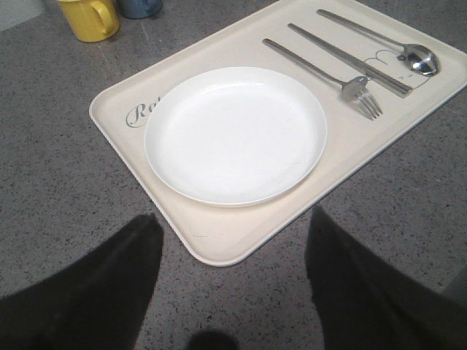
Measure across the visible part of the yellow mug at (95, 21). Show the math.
Actual size ≈ 6.7 cm
Edges: (68, 21), (118, 21)
Apparent size = 118 − 68 = 50 px
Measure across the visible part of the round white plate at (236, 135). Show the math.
Actual size ≈ 18.3 cm
Edges: (144, 136), (325, 136)
Apparent size = 325 − 144 = 181 px
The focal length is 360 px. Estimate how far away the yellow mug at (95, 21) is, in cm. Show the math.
Depth = focal length × actual size / apparent size = 360 × 6.7 / 50 = 48.2 cm
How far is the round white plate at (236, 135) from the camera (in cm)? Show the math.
Depth = focal length × actual size / apparent size = 360 × 18.3 / 181 = 36.4 cm
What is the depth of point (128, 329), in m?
0.093
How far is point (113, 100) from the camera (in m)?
0.430
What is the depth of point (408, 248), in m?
0.294
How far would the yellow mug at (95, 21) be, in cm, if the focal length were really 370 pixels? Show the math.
Depth = focal length × actual size / apparent size = 370 × 6.7 / 50 = 49.6 cm
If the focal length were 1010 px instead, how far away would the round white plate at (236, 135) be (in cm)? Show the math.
Depth = focal length × actual size / apparent size = 1010 × 18.3 / 181 = 102.1 cm
